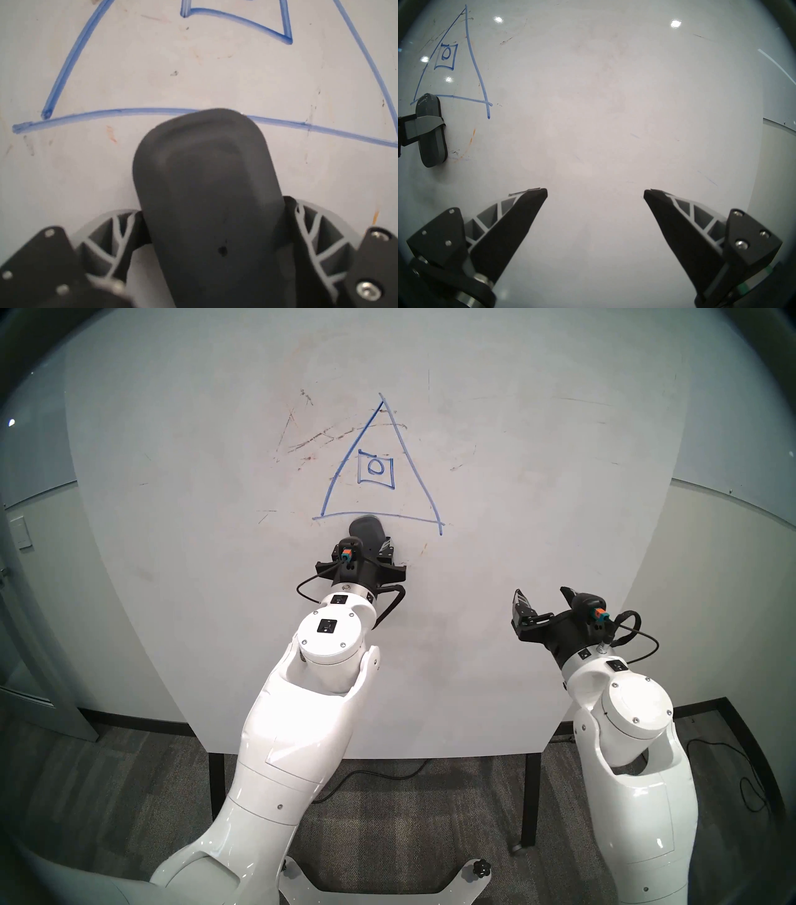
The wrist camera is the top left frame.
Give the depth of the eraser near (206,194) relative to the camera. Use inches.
3.6
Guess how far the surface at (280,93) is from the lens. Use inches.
4.6
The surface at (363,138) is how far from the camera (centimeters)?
12.2
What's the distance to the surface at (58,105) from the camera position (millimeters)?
108
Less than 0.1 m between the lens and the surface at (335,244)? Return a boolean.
True
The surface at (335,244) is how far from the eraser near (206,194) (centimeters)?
5.0
